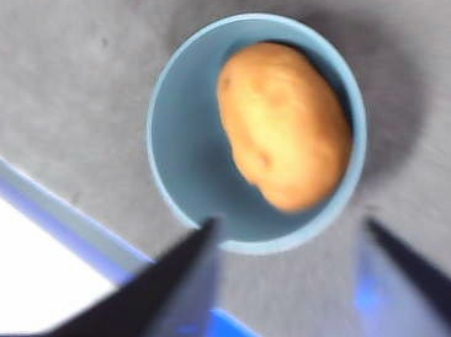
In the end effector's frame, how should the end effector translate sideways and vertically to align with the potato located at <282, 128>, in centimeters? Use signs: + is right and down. -0.6, 2.9
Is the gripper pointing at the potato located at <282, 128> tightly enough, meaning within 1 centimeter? no
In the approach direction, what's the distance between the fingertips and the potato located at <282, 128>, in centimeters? 13.6
